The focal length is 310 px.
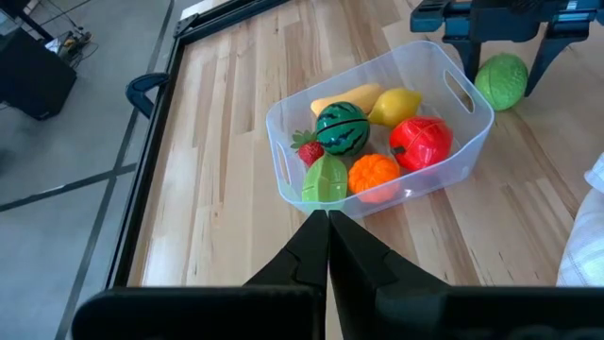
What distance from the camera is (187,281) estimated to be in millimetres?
375

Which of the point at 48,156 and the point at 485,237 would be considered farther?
the point at 48,156

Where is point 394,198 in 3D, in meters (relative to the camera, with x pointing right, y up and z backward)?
(0.089, -0.025, -0.304)

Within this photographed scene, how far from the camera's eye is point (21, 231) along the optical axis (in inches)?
86.98

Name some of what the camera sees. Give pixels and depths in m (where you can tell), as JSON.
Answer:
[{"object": "lemon", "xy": [396, 107], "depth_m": 0.340}, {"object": "clear tupperware tub", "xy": [453, 161]}, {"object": "orange", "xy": [372, 175], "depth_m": 0.306}, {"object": "watermelon", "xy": [342, 127], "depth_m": 0.333}]

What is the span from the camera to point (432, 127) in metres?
0.294

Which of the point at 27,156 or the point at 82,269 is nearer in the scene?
the point at 82,269

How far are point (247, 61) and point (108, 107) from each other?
2.683m

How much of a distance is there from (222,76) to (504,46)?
1.488ft

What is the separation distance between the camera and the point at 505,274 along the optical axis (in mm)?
249

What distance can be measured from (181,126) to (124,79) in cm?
281.0

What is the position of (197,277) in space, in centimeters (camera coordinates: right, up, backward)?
(-13.1, -12.7, -37.3)

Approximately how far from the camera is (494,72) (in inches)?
12.31

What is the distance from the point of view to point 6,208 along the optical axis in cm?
244.9

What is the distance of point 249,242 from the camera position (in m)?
0.371

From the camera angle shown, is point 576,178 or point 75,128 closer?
point 576,178

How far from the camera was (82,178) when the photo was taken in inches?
89.37
